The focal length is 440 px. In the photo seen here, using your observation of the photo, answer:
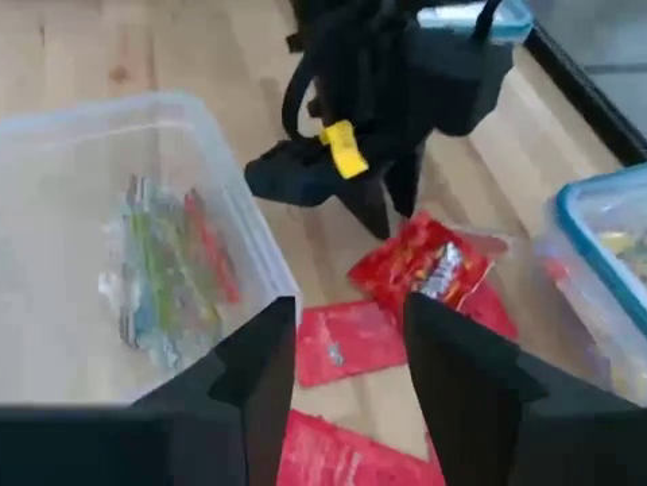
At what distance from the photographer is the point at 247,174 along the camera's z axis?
0.26 m

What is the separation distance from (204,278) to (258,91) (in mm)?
195

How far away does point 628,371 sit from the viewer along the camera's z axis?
243 mm

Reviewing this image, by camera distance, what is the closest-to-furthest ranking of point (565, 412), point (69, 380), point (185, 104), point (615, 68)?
point (565, 412)
point (69, 380)
point (185, 104)
point (615, 68)

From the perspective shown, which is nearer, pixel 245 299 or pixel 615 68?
pixel 245 299

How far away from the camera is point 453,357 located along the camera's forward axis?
79 mm

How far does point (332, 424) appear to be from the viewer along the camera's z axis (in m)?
0.24

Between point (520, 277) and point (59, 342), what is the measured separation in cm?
30.2

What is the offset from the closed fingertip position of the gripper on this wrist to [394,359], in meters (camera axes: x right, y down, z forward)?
(0.034, 0.051, 0.155)

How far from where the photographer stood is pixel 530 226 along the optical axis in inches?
13.69

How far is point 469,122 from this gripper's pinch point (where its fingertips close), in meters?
0.17

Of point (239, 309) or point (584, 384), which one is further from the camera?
point (239, 309)

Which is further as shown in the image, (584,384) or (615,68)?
(615,68)

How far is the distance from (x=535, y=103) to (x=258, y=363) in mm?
467

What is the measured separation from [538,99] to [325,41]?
305mm

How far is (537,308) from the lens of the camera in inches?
11.96

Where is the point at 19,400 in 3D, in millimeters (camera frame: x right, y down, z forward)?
(-158, 81, 220)

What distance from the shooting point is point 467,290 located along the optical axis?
0.29 m

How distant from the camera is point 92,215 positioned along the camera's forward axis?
0.29 metres

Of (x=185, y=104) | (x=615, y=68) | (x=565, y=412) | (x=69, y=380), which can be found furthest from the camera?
(x=615, y=68)

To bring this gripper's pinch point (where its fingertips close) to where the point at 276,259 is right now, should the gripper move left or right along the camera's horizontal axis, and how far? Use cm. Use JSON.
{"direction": "left", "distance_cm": 3.9}

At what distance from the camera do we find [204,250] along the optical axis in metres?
0.29

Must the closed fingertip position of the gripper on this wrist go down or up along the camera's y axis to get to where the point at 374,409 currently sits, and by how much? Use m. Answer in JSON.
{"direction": "down", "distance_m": 0.075}

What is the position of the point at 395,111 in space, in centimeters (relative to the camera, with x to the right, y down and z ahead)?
(4.2, -7.7, 25.7)

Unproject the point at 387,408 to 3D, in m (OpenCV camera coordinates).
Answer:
(0.036, 0.094, 0.249)

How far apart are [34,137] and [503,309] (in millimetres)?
361

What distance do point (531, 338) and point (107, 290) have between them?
0.894ft
